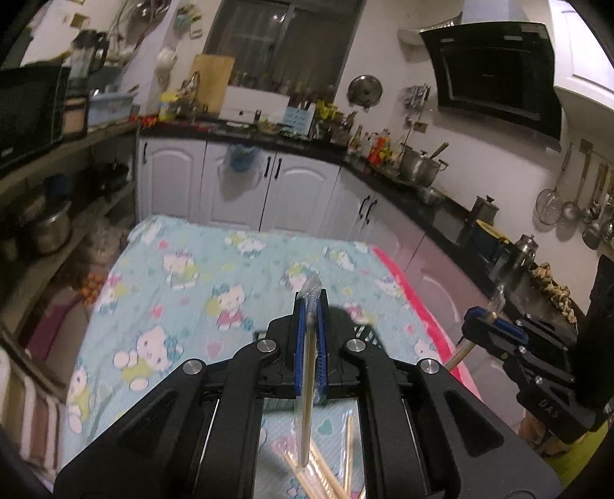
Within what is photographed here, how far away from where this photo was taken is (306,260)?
0.64 meters

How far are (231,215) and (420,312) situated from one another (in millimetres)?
1230

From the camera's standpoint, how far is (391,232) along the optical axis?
935 mm

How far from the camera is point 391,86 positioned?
1625mm

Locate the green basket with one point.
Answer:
(364, 333)

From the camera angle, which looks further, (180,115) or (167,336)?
(180,115)

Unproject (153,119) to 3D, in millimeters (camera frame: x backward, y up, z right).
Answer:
(-1005, 717, -879)

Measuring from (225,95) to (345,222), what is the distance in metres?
1.31

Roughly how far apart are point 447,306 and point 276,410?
59.0 cm

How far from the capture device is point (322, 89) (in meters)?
1.64

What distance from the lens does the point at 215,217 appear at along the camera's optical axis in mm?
1420

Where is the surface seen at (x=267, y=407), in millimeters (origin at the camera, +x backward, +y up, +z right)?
(-267, -224, -54)

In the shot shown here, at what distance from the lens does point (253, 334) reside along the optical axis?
0.39 metres

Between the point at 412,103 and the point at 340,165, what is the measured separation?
885 millimetres

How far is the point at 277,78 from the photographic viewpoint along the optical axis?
61.00 inches

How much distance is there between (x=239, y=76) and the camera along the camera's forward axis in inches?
56.50

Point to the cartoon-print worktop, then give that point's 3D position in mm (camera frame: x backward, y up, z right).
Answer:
(184, 307), at (-394, -119, -230)

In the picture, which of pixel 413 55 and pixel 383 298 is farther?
pixel 413 55

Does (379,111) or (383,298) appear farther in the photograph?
(379,111)
